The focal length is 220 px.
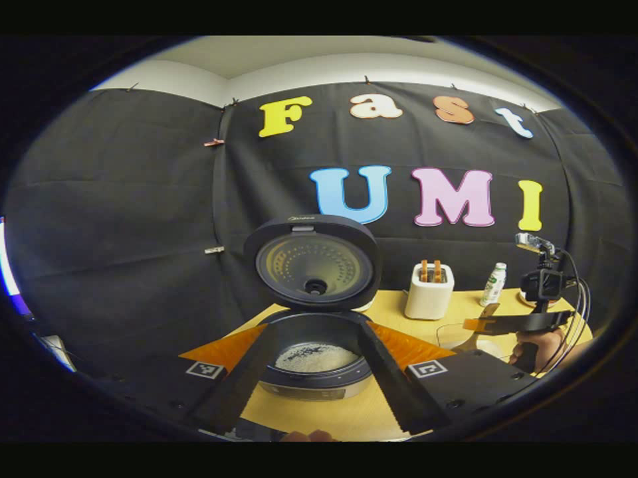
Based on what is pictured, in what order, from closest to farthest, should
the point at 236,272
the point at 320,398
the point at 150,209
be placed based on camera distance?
the point at 320,398 → the point at 150,209 → the point at 236,272

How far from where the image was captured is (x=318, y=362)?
36.5cm

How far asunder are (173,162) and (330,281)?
0.951m

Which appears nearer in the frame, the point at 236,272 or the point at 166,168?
the point at 166,168

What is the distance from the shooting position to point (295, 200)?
3.048 feet

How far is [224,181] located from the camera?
99.0 cm

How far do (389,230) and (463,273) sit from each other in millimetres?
429

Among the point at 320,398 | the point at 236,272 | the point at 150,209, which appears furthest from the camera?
the point at 236,272

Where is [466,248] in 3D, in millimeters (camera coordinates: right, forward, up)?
(653, 768, -45)

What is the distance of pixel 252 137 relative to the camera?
36.25 inches

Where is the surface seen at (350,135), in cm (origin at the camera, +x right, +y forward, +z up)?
(14.1, 82.8, 52.0)

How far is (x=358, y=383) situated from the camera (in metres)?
0.241

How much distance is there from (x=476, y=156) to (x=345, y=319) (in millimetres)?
935

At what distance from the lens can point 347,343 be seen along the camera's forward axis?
0.408 meters

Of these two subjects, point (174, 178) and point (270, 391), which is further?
point (174, 178)

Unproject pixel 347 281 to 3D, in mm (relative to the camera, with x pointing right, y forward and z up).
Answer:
(55, 403, -95)

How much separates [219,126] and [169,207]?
23.80 inches

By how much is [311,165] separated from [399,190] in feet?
1.320

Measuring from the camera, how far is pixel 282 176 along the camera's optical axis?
3.023ft

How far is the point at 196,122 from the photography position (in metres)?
0.827

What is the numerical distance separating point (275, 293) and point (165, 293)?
72.1 cm

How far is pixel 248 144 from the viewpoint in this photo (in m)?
0.929

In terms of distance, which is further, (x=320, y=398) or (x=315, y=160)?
(x=315, y=160)
